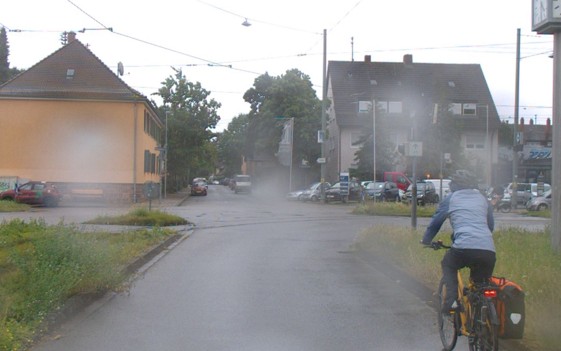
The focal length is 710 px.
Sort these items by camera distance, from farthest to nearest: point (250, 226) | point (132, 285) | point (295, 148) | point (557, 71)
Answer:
point (295, 148) → point (250, 226) → point (557, 71) → point (132, 285)

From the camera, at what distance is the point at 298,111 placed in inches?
2526

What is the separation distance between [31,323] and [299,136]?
58514mm

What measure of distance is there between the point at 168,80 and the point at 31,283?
6758 centimetres

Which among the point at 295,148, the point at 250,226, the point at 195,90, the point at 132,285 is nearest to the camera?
the point at 132,285

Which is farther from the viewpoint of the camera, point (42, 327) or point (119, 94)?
point (119, 94)

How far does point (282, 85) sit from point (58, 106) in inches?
966

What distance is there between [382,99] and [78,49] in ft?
103

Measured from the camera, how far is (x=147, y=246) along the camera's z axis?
49.6 feet

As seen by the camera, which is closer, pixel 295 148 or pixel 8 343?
pixel 8 343

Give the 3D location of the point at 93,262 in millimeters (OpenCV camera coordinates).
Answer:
(-2182, 964, 8210)

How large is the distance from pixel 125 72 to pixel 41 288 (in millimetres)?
45762

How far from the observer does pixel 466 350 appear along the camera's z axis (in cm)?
558

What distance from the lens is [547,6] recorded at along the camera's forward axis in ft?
40.8

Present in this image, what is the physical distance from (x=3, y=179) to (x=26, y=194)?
4.72 m

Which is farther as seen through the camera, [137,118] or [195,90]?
[195,90]

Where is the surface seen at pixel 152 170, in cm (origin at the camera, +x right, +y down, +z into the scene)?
(-1011, -38, 5555)

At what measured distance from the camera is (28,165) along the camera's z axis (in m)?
47.0

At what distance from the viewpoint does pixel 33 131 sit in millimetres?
47060

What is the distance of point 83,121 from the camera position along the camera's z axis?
4743 cm

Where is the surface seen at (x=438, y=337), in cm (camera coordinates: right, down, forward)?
(126, 123, 567)

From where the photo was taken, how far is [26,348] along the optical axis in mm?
6179

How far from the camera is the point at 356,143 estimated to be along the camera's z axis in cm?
6513
